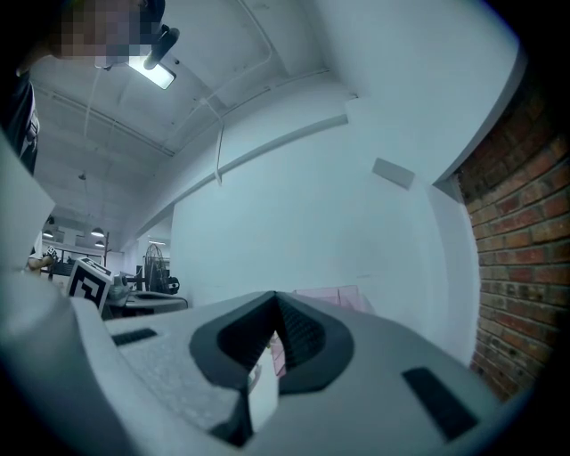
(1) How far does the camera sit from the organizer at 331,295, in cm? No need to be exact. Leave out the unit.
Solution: 59
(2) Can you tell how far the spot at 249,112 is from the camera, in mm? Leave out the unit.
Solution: 1180
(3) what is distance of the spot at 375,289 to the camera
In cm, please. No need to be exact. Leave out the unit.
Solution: 56
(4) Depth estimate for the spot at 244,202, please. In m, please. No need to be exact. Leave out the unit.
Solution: 1.01
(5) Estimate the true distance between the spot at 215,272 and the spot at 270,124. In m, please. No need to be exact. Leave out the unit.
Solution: 1.35
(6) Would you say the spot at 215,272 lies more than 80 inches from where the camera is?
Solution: no
